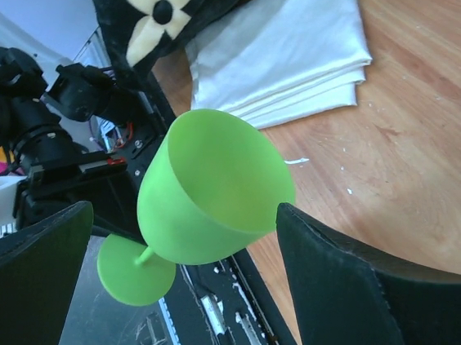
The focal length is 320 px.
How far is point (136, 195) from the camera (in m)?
0.32
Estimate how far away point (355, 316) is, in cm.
7.6
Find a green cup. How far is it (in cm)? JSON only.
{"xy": [217, 180], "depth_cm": 19.5}
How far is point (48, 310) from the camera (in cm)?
10.5
